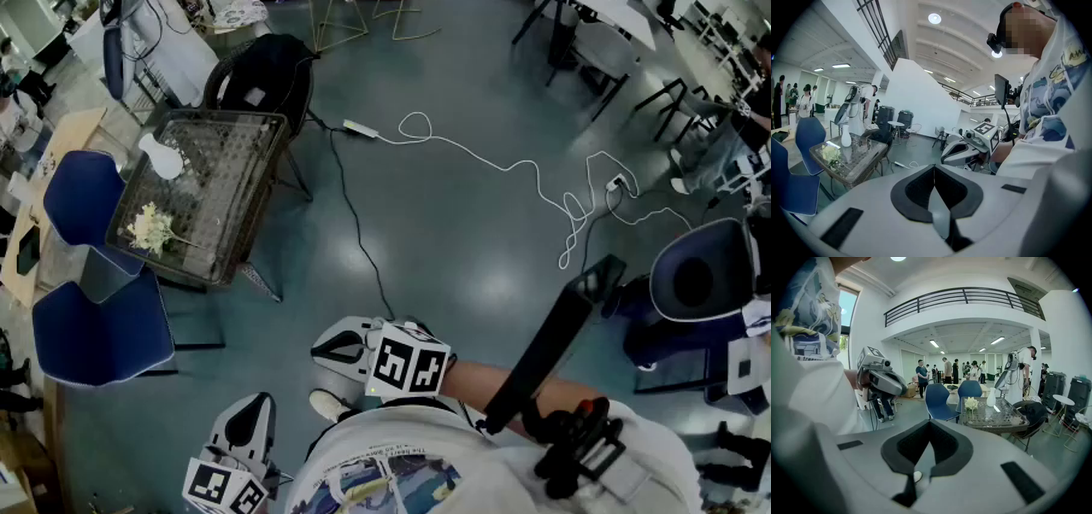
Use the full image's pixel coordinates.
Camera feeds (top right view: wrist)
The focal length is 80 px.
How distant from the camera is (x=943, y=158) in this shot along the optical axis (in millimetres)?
190

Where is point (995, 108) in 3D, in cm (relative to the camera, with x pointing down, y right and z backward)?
(-116.5, 374.1, -369.9)

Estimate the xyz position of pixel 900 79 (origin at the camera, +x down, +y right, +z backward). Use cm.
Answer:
(-238.1, -155.4, -323.1)

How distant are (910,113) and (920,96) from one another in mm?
1118

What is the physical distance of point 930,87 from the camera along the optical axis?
3.64 meters

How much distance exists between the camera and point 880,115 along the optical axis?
8.890ft

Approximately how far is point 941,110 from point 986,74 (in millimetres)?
4820

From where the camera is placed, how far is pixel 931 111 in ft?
12.65

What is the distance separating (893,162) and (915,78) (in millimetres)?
3767

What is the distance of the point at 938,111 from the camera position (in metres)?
3.93

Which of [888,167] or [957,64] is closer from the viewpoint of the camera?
[888,167]

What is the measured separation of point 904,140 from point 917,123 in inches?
46.65

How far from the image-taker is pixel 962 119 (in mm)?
6049

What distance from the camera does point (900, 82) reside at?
3.27 m

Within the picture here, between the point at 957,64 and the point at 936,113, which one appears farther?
the point at 957,64

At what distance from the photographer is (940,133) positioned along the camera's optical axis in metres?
2.98

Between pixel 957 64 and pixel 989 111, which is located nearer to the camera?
pixel 989 111
